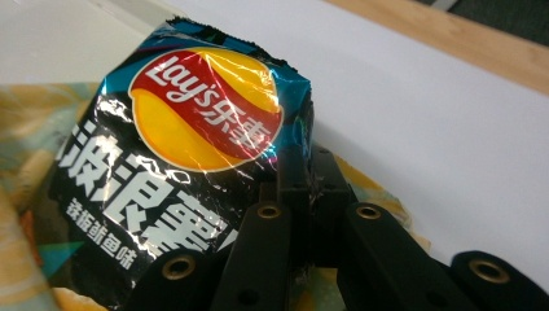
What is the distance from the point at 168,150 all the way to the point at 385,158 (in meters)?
0.16

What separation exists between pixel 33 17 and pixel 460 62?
18.38 inches

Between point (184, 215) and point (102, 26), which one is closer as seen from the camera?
point (184, 215)

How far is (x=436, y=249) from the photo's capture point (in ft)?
0.59

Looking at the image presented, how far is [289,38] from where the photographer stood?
283 millimetres

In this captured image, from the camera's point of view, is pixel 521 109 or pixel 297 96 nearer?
pixel 297 96

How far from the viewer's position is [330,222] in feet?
0.26

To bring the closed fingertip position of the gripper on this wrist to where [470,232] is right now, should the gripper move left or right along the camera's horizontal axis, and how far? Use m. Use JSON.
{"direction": "right", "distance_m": 0.120}

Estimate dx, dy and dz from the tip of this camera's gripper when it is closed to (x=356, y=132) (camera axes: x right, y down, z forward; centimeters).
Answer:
(5.8, -2.7, 11.2)

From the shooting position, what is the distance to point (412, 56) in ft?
0.85

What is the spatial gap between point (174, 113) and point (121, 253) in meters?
0.05

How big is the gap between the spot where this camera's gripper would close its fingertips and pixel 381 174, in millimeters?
117

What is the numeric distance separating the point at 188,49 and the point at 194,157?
0.04m

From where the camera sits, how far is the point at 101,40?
0.30 m

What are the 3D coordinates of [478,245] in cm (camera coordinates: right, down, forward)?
(13.1, 5.7, 17.8)

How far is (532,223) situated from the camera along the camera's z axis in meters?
0.18

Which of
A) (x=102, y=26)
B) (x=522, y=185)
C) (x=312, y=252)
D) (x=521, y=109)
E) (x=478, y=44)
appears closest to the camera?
(x=312, y=252)

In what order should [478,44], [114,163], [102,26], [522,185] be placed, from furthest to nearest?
[102,26]
[478,44]
[522,185]
[114,163]

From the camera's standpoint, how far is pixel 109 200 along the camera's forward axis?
10.3 centimetres

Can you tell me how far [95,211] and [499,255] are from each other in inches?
8.75

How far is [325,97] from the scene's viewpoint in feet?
0.80

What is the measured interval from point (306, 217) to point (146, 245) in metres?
0.06

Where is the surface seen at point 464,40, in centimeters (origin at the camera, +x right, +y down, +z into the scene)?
(19.7, -11.9, 28.8)

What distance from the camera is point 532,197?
18.9 cm

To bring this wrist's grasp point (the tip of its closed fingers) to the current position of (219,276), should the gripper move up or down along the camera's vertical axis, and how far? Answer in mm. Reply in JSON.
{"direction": "down", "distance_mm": 19}

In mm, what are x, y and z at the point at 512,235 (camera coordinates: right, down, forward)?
(153, 51, 179)

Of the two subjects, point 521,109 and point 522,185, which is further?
point 521,109
